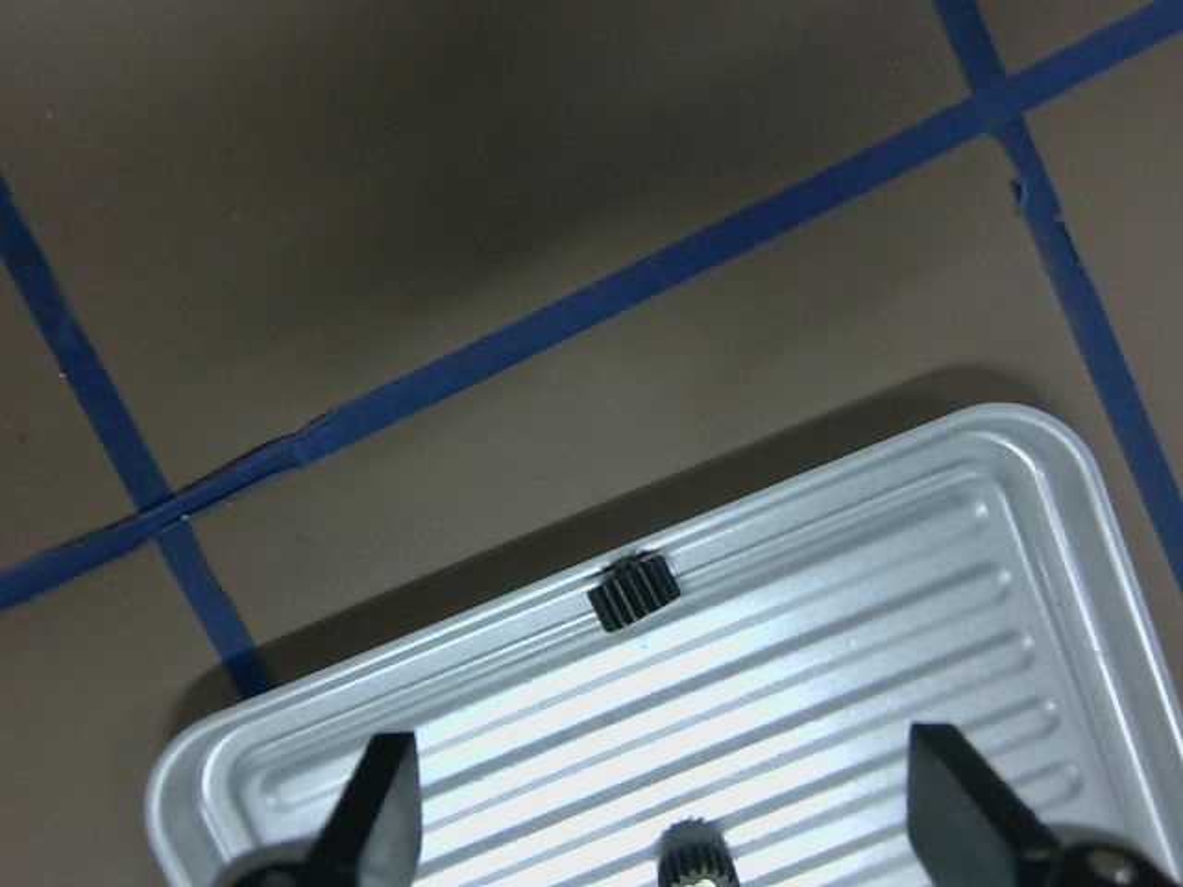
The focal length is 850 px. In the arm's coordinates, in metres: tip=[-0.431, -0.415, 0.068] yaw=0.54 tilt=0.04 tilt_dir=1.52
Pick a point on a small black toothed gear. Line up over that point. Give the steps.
Small black toothed gear: at (634, 595)
Spot straight below the gripper: (637, 652)
Error right in the picture ≈ -0.001 m
Error up in the picture ≈ 0.017 m
Picture right, in the arm's axes = (cos(yaw), sin(yaw)) = (cos(0.54), sin(0.54)) = (0.858, 0.514)
Picture up, in the arm's axes = (-sin(yaw), cos(yaw)) = (-0.514, 0.858)
Move = error right × picture right + error up × picture up = -0.001 × (0.858, 0.514) + 0.017 × (-0.514, 0.858) = (-0.010, 0.014) m
Goal = tip + move = (-0.431, -0.415) + (-0.010, 0.014) = (-0.441, -0.401) m
Distance to move = √((-0.010)² + 0.014²) = 0.017 m
Lined up to begin with (within 0.02 m)? 0.017 < 0.02, so yes
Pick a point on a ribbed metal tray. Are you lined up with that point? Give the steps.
Ribbed metal tray: at (923, 536)
Spot straight below the gripper: (637, 652)
Error right in the picture ≈ 0.075 m
Error up in the picture ≈ 0.028 m
Picture right, in the arm's axes = (cos(yaw), sin(yaw)) = (cos(0.54), sin(0.54)) = (0.858, 0.514)
Picture up, in the arm's axes = (-sin(yaw), cos(yaw)) = (-0.514, 0.858)
Move = error right × picture right + error up × picture up = 0.075 × (0.858, 0.514) + 0.028 × (-0.514, 0.858) = (0.050, 0.063) m
Goal = tip + move = (-0.431, -0.415) + (0.050, 0.063) = (-0.381, -0.352) m
Distance to move = √(0.050² + 0.063²) = 0.080 m
Lined up (within 0.02 m)? 0.080 ≥ 0.02, so no
